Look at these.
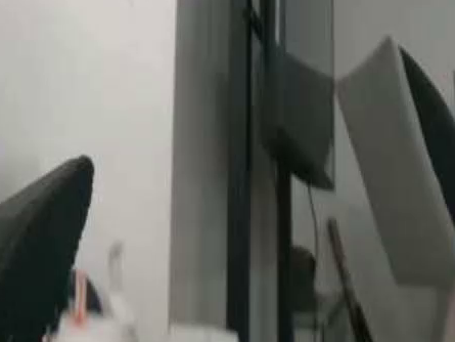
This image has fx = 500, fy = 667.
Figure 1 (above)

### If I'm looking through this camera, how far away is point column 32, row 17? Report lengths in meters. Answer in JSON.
{"estimate_m": 1.06}

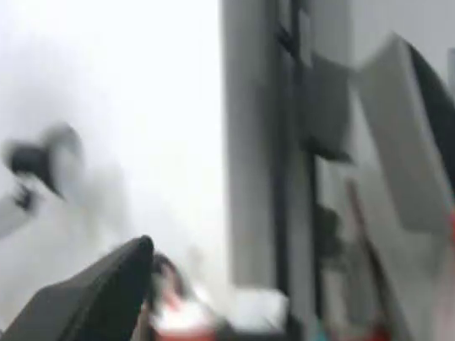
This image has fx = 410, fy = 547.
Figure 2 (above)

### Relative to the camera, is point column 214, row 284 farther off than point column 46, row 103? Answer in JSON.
{"estimate": false}

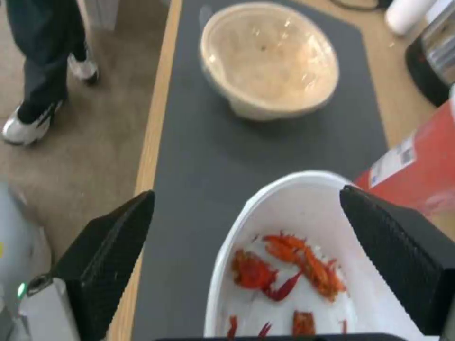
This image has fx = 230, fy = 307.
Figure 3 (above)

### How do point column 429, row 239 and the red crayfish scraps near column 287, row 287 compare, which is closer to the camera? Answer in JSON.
{"estimate": "point column 429, row 239"}

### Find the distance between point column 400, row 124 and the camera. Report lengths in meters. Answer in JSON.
{"estimate_m": 0.46}

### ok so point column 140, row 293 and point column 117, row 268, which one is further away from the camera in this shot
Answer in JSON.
{"estimate": "point column 140, row 293"}

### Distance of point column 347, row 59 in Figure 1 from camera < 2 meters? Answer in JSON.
{"estimate": false}

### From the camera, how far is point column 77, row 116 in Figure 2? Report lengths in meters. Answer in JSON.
{"estimate_m": 1.14}

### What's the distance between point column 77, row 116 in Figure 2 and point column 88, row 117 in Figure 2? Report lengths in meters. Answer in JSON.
{"estimate_m": 0.03}

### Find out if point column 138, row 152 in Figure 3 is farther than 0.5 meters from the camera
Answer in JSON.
{"estimate": true}

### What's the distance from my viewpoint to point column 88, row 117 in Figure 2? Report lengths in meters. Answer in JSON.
{"estimate_m": 1.13}

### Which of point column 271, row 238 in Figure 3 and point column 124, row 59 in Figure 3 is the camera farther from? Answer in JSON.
{"estimate": "point column 124, row 59 in Figure 3"}

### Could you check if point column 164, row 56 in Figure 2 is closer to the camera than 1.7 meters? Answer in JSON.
{"estimate": true}

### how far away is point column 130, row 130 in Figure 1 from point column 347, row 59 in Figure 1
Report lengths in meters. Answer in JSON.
{"estimate_m": 2.48}

